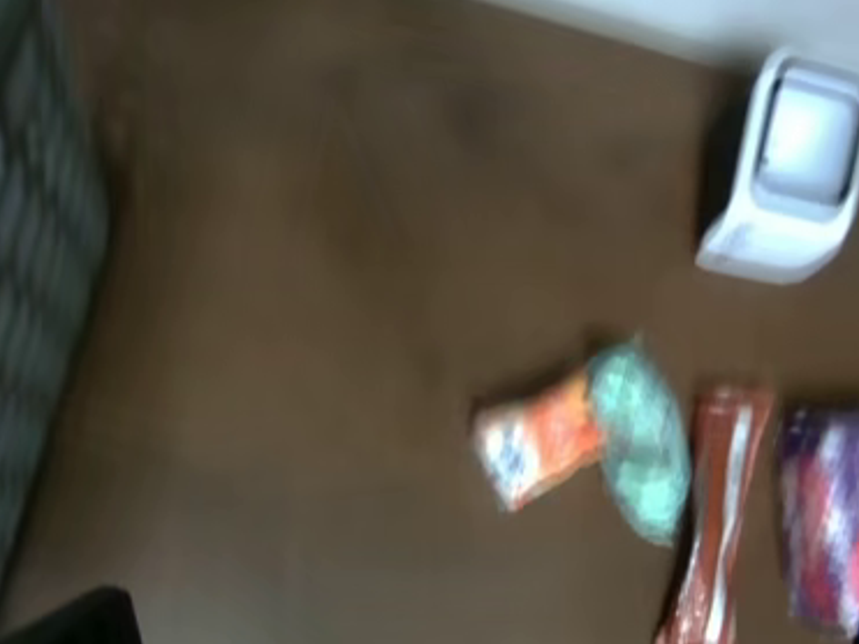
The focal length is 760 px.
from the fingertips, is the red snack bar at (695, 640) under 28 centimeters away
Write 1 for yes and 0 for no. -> 0
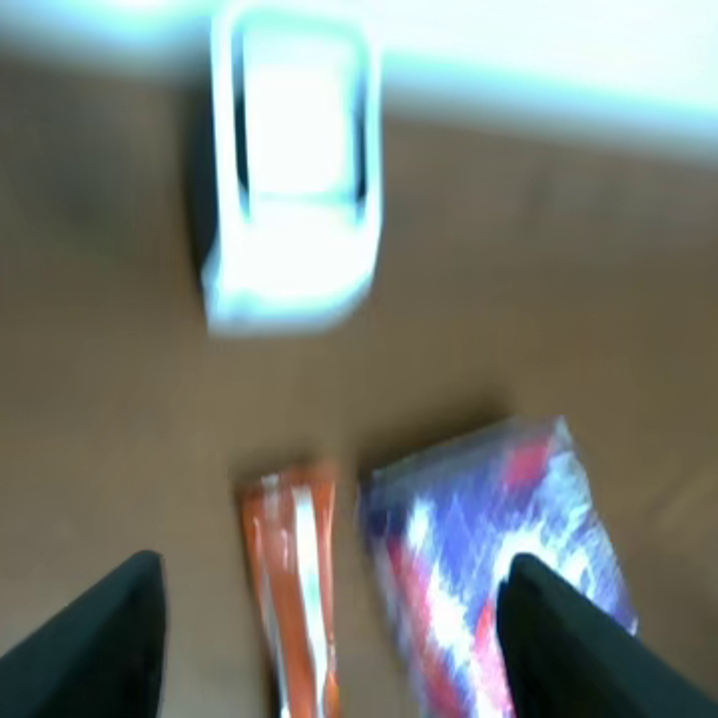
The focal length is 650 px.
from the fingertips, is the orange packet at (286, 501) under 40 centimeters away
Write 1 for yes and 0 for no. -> 1
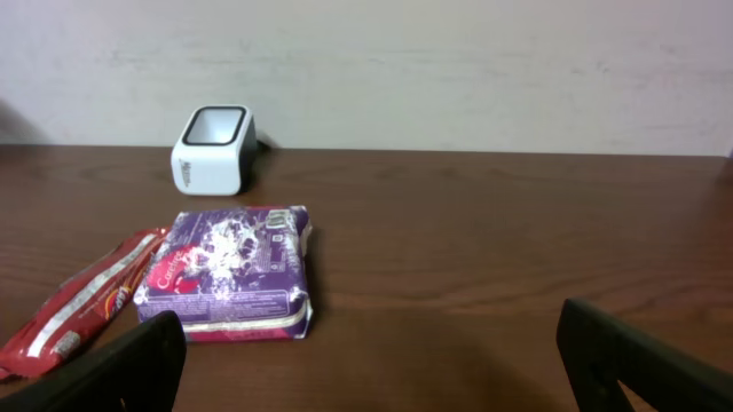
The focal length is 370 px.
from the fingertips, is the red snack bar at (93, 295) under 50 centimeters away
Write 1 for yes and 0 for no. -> 1
